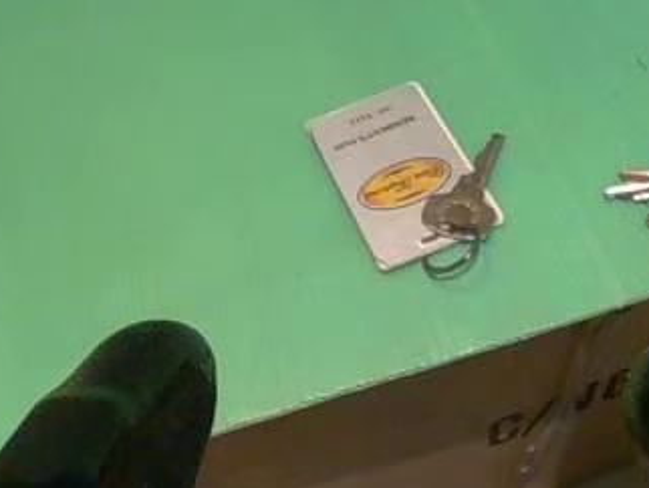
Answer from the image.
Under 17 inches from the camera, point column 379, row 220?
yes

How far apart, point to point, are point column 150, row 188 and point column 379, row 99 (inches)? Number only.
4.0

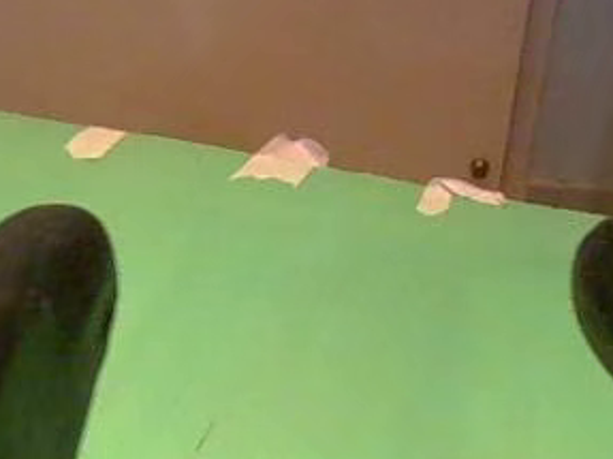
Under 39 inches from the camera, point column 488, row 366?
yes

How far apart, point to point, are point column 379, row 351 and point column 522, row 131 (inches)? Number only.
31.8

